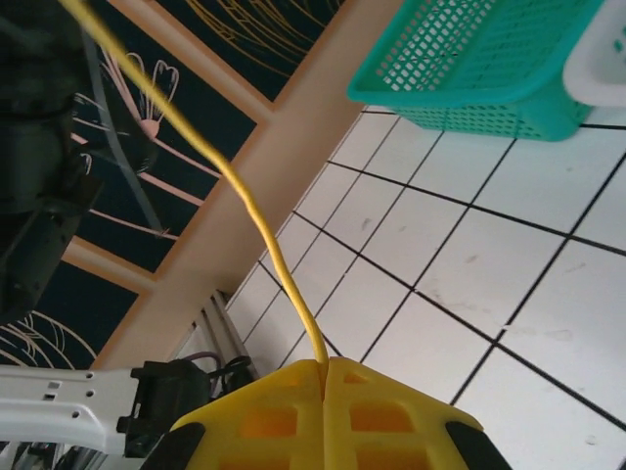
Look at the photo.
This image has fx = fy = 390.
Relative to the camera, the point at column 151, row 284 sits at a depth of 26 inches.
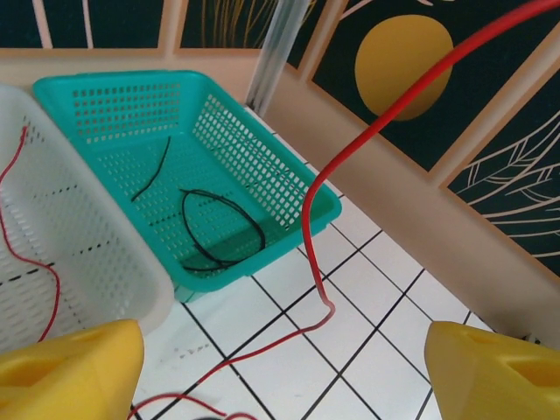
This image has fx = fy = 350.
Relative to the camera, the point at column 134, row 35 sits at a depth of 21 inches.
